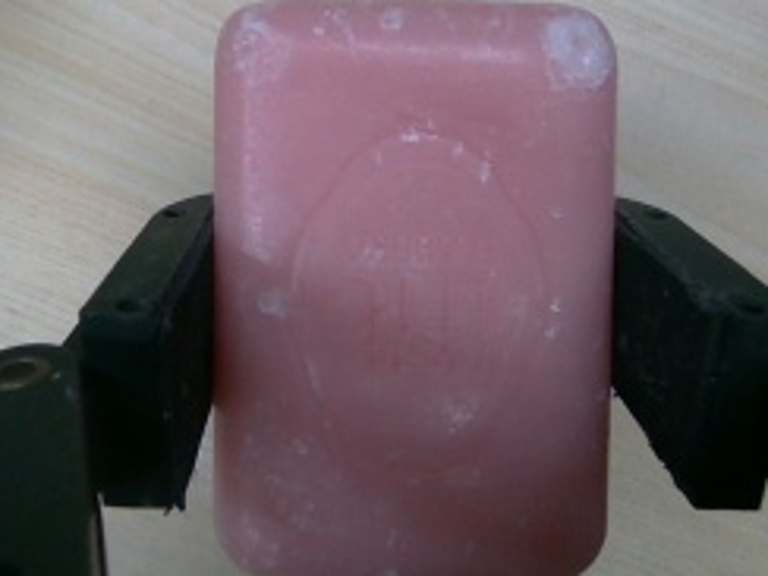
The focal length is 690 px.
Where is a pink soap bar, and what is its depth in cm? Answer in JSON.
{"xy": [417, 114], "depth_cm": 8.2}
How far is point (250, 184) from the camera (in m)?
0.08
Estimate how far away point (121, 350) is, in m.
0.07
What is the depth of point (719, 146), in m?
0.16
